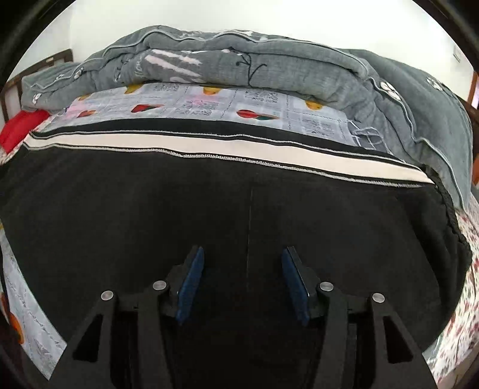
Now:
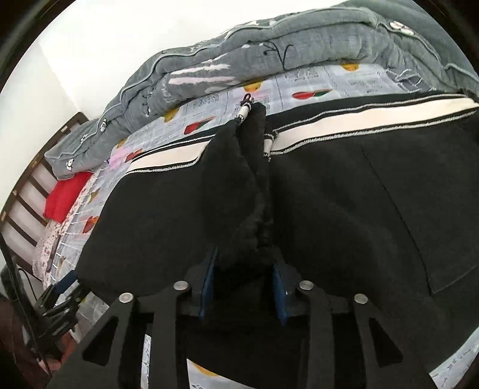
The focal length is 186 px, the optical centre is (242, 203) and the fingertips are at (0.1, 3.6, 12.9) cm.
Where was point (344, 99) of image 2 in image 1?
[280, 130]
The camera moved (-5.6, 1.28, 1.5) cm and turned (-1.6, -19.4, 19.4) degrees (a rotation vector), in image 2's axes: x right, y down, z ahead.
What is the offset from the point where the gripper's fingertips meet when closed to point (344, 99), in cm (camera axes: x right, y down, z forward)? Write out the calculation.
Same point in image 1: (280, 130)
Lens distortion: too large to triangulate
Depth ≈ 18.0 cm
Right of the camera ≈ 12.8 cm
Down from the camera ≈ -13.1 cm
From the fingertips = (right, down, depth) − fingertips = (12.8, -13.1, 18.0) − (0.1, 3.6, 12.9) = (12.7, -16.7, 5.1) cm
Would closing now pinch that exact spot? no
